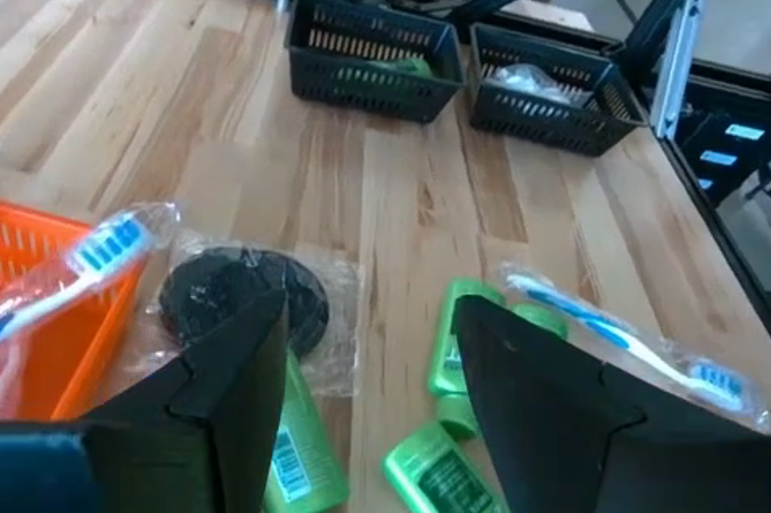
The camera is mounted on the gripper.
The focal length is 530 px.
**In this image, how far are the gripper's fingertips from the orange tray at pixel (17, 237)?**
0.231 metres.

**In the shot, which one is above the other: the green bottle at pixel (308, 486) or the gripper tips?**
The gripper tips.

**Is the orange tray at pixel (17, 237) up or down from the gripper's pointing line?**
Down.

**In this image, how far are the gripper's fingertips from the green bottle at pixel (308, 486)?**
0.157 metres.

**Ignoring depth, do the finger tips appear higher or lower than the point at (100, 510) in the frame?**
Higher.

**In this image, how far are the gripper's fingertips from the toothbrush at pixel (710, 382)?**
0.330 metres.

